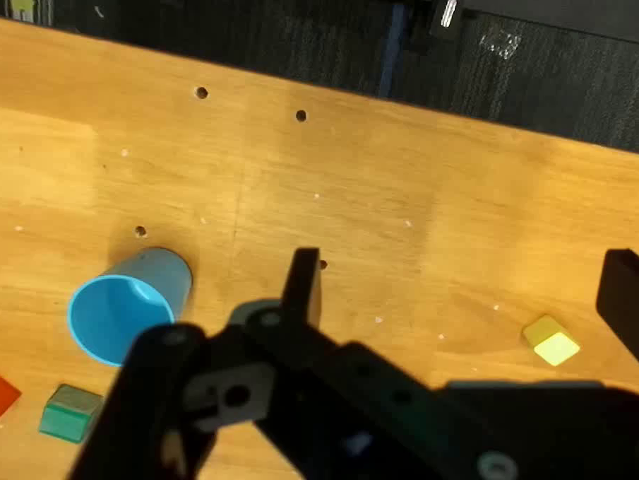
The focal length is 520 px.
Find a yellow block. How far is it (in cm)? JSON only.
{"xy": [553, 343], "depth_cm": 46.8}
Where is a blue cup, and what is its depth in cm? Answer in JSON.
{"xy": [132, 300], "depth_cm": 45.2}
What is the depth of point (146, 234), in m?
0.45
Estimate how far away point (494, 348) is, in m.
0.49
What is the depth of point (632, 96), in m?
1.20
